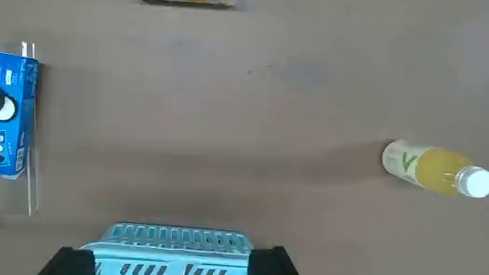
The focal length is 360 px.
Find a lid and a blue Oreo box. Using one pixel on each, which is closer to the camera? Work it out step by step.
Lid: at (474, 179), depth ≈ 44.5 cm
Blue Oreo box: at (6, 74), depth ≈ 50.7 cm
Comparison: 44.5 < 50.7
Closer to the camera: lid
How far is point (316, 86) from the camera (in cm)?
61.9
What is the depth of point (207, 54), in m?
0.600
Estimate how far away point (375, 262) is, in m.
0.677
